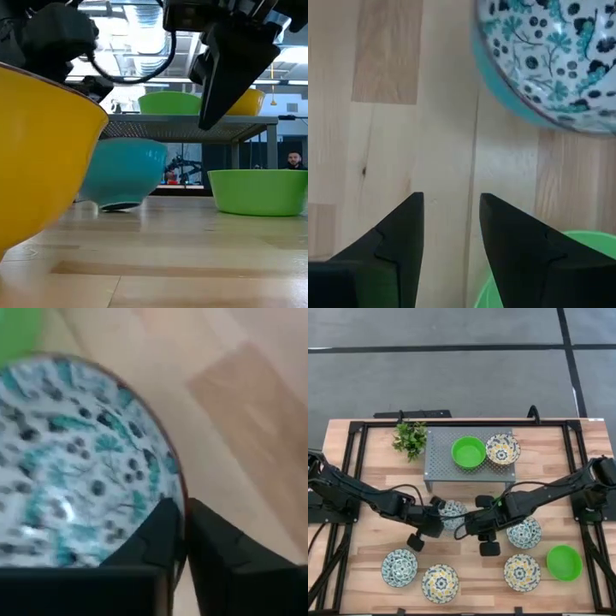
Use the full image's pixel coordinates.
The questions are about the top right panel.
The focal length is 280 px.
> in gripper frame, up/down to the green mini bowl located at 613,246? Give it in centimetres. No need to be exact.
down by 5
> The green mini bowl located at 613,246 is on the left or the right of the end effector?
right
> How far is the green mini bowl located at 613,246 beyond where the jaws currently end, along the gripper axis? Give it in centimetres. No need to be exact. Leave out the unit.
3
